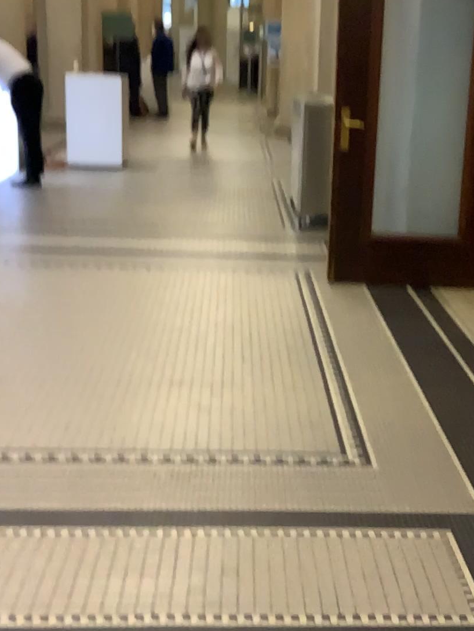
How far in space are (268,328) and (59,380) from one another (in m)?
1.02

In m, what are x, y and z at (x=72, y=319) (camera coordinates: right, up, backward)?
(-0.78, -0.02, -4.51)

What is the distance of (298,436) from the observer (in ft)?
11.4

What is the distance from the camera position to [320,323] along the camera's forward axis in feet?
14.7

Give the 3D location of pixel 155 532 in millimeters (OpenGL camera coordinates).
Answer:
(-243, -648, -2855)

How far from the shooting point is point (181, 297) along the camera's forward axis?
4757 millimetres

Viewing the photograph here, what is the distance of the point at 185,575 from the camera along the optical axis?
264cm

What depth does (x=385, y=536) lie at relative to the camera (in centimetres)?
284

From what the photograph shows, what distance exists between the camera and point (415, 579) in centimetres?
261

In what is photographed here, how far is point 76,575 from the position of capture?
105 inches

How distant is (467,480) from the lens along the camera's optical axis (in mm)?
3208

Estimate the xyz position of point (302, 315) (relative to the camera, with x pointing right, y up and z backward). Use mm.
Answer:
(324, 2, -4583)

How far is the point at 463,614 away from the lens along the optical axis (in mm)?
2464
